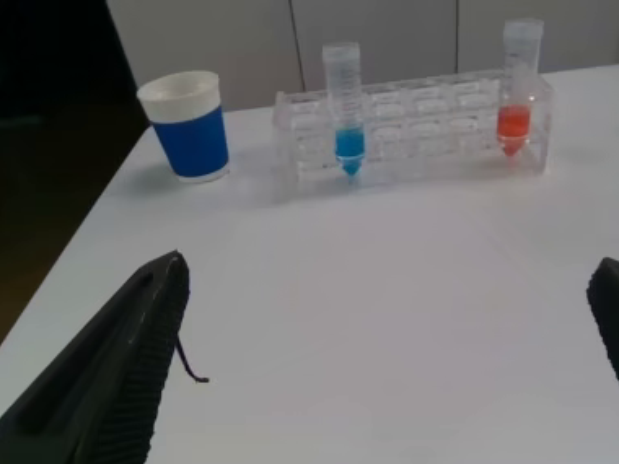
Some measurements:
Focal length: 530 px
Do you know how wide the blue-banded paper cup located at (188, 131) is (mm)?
~61mm.
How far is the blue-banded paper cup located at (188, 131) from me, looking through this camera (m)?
~0.496m.
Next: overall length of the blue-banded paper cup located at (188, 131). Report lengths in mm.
~108mm.
